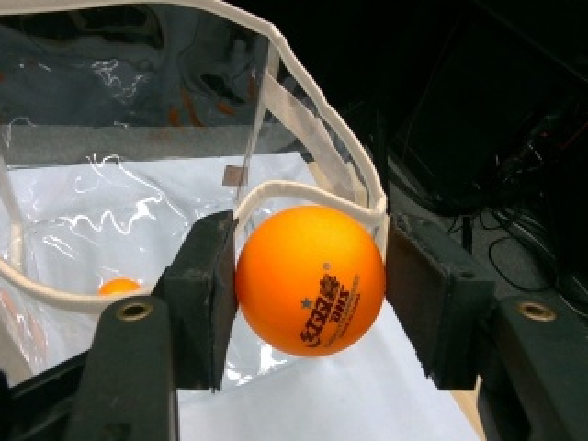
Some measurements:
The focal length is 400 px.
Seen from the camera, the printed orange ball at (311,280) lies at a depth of eight centimetres.
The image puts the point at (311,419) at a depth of thirty-three centimetres.
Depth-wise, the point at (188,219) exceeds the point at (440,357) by thirty-five centimetres.
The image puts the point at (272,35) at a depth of thirty centimetres.
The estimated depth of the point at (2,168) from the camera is thirty centimetres.
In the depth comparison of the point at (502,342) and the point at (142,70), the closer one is the point at (502,342).
